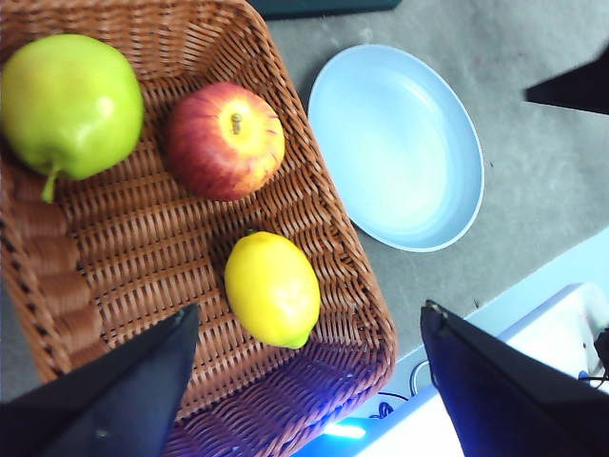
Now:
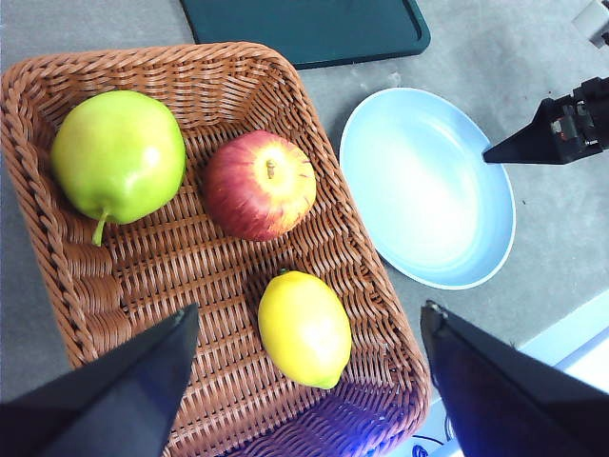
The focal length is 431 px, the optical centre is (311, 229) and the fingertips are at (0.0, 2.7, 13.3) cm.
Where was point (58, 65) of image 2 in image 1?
out of view
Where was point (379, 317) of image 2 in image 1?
[348, 277]
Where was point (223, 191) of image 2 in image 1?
[184, 146]
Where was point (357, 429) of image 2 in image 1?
[325, 387]
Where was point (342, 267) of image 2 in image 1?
[311, 228]
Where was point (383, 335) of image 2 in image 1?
[352, 295]
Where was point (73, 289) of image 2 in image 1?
[23, 250]
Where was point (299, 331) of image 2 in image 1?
[267, 291]
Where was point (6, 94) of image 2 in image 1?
out of view
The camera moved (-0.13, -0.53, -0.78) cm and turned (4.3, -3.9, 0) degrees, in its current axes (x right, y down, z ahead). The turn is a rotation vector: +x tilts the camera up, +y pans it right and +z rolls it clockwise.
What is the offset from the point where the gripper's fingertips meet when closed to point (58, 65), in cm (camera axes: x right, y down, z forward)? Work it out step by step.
Match in image 1: out of view, so can't triangulate
Depth by eye ~ 25.7 cm
Right of the camera = (x - centre x) * depth / focal length = (58 - 311) * 25.7 / 431 = -15.1 cm
Down from the camera = (y - centre y) * depth / focal length = (65 - 229) * 25.7 / 431 = -9.8 cm
From the fingertips = (right, down, depth) - fingertips = (-15.1, -9.8, 25.7) - (0.0, 2.7, 13.3) = (-15.1, -12.5, 12.4) cm
Between the fingers? no
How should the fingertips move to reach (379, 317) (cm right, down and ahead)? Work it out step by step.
Match in image 1: (348, 277)
Lens distortion: small
Corrected for the turn = (348, 277) rotated by (-4.3, 3.9, 0) degrees = (378, 311)
Disparity in y = 311 - 317 = -6 px, too small to triangulate
Depth by eye ~ 30.5 cm
Right of the camera = (x - centre x) * depth / focal length = (379 - 311) * 30.5 / 431 = 4.8 cm
Down from the camera = (y - centre y) * depth / focal length = (317 - 229) * 30.5 / 431 = 6.2 cm
From the fingertips = (right, down, depth) - fingertips = (4.8, 6.2, 30.5) - (0.0, 2.7, 13.3) = (4.8, 3.5, 17.2) cm
Between the fingers? no
